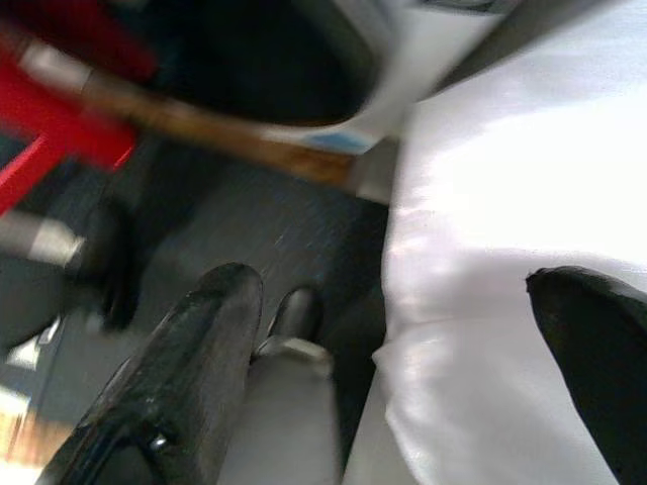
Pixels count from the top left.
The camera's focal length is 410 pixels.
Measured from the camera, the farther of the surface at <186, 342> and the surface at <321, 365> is the surface at <321, 365>.
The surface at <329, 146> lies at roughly 592 mm from the camera.
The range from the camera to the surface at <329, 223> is 628 mm.
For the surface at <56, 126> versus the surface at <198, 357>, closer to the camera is the surface at <198, 357>.
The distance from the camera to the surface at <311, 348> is 273 mm.
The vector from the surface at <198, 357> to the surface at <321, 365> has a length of 202 mm.
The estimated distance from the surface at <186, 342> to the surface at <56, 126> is 579 mm.
